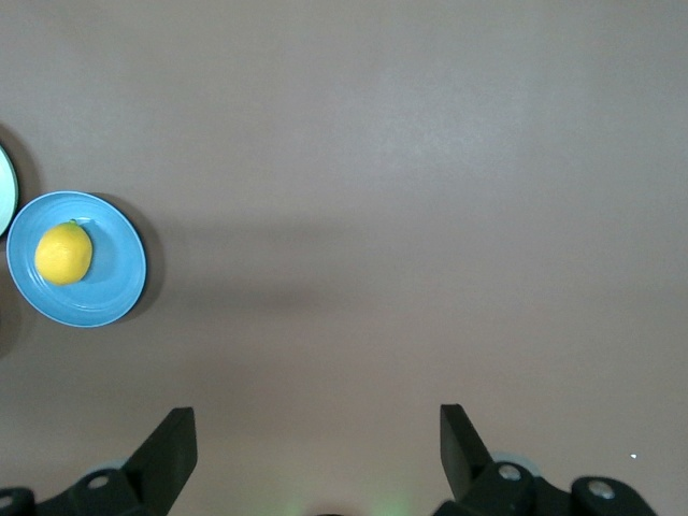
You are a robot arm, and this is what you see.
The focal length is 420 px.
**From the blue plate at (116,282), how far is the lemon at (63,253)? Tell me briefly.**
~7.9 centimeters

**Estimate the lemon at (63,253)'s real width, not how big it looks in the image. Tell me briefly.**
That'd be about 8.0 centimeters.

